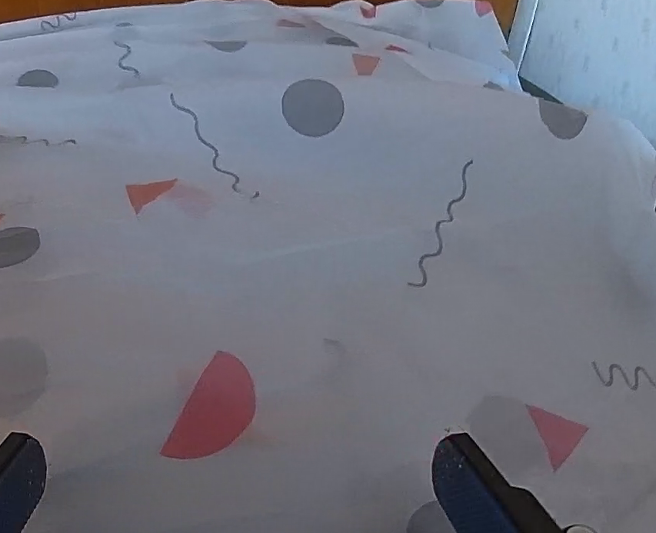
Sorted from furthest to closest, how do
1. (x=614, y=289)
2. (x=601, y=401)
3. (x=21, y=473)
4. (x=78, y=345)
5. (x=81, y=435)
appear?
(x=614, y=289) > (x=601, y=401) > (x=78, y=345) > (x=81, y=435) > (x=21, y=473)

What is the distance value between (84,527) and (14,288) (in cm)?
9.6

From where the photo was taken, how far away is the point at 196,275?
0.544 feet

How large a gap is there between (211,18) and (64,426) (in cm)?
37.8

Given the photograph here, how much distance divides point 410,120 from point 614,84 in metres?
0.351

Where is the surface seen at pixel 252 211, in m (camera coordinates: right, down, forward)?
(-0.032, -0.024, 0.198)

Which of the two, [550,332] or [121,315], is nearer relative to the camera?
[121,315]

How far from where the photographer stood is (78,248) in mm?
166

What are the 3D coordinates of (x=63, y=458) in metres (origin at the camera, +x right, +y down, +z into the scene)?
(-0.070, 0.052, 0.106)

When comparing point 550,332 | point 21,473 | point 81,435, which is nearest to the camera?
point 21,473

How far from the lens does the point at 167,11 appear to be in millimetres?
364

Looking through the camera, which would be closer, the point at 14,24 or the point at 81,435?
the point at 81,435

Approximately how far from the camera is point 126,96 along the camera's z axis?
9.07 inches

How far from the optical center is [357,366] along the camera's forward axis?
150mm

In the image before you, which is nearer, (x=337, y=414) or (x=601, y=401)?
(x=337, y=414)

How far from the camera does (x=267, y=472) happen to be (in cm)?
11.7

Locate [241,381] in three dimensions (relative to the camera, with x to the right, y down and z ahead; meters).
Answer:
(-0.026, 0.034, 0.137)

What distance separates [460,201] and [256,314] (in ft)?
0.396

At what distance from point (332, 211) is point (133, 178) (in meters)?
0.094

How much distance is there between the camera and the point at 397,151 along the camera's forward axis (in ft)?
0.743

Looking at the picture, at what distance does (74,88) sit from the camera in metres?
0.258

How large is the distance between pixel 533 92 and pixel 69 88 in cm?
44.3

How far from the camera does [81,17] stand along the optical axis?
0.340m
